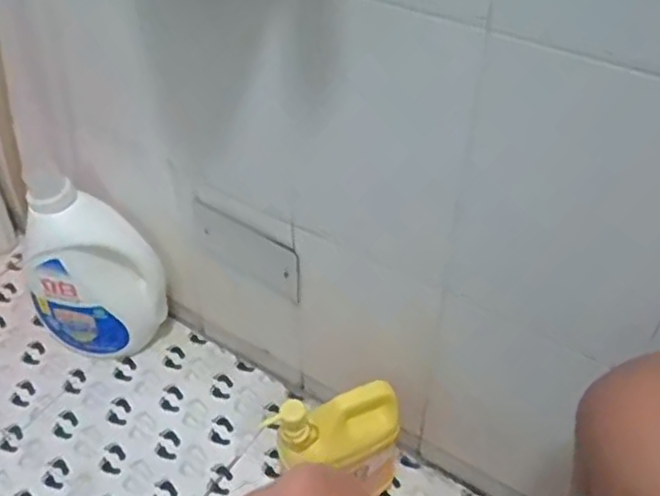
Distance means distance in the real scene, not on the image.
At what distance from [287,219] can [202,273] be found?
0.24 meters

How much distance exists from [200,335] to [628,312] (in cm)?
69.0

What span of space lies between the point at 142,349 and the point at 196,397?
0.423ft

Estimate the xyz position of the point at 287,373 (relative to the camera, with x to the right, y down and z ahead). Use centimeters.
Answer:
(-6.6, 19.4, 104.5)

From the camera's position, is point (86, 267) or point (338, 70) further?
point (86, 267)

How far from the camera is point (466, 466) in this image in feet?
3.04

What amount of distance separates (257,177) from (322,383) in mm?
358

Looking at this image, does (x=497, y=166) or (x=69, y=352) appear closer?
(x=497, y=166)

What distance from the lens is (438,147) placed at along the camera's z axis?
2.088ft

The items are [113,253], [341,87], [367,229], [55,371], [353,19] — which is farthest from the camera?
[55,371]

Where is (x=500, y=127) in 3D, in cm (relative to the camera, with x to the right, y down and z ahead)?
(14.7, -10.4, 58.2)

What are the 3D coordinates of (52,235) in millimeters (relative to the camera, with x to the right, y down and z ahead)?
(-380, -17, 927)

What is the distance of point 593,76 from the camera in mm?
491

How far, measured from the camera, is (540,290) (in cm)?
68.0

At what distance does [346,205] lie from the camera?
752 millimetres

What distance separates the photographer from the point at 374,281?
2.625 ft

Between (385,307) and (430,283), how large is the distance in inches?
3.09

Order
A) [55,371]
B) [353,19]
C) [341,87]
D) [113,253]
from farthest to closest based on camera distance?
[55,371]
[113,253]
[341,87]
[353,19]

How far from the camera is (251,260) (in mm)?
896

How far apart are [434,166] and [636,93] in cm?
21.2

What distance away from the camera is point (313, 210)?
0.78 metres

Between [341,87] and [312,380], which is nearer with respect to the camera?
[341,87]

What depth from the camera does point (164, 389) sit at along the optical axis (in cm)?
104.5
